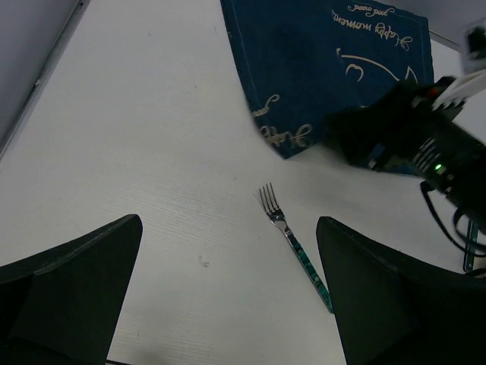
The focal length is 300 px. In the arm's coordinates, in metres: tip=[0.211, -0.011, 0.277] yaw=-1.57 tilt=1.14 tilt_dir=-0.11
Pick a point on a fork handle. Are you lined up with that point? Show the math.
Fork handle: pixel (296, 246)
Going straight down, the gripper lands at: (188, 247)
Error right in the image ≈ 0.154 m
Error up in the image ≈ 0.002 m
Image right, in the arm's axes = (cos(yaw), sin(yaw)) = (cos(-1.57), sin(-1.57)) = (0.001, -1.000)
Image up, in the arm's axes = (-sin(yaw), cos(yaw)) = (1.000, 0.001)
Move = error right × image right + error up × image up = 0.154 × (0.001, -1.000) + 0.002 × (1.000, 0.001) = (0.002, -0.154) m
Goal = tip + move = (0.211, -0.011) + (0.002, -0.154) = (0.213, -0.165) m
Length of the move = √(0.002² + (-0.154)²) = 0.154 m
Lined up (within 0.02 m)? 0.154 ≥ 0.02, so no
